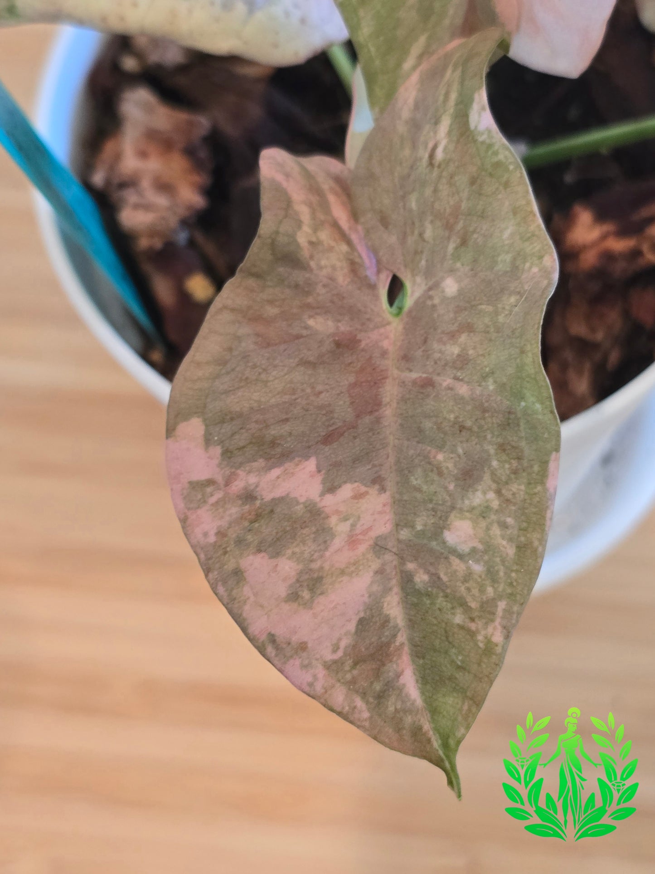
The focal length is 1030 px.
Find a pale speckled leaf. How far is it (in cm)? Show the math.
Position in the image: (381, 418)
Opposite edges: (356, 723), (418, 67)
Apparent size = √((418 - 356)² + (723 - 67)²) = 659 px
Actual size ≈ 9.8 cm
Depth = focal length × actual size / apparent size = 1030 × 9.8 / 659 = 15.3 cm
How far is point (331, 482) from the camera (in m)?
0.16
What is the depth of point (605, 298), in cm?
21.1
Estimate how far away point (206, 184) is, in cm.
22.6
